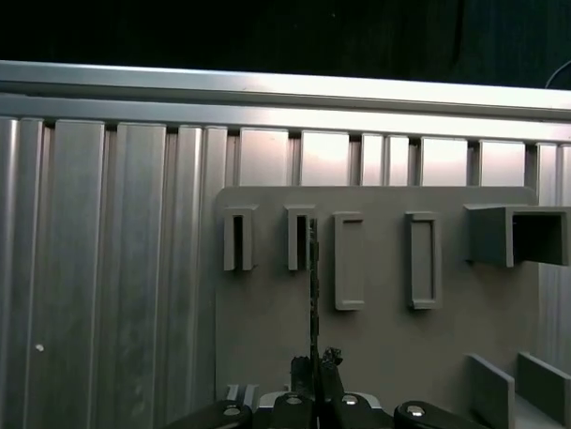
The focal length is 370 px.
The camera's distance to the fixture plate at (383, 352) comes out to 23 centimetres.
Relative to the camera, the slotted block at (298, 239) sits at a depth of 22 centimetres.
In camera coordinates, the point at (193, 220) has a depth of 24 centimetres.
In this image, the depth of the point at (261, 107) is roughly 24 centimetres.
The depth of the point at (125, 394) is 23 centimetres.
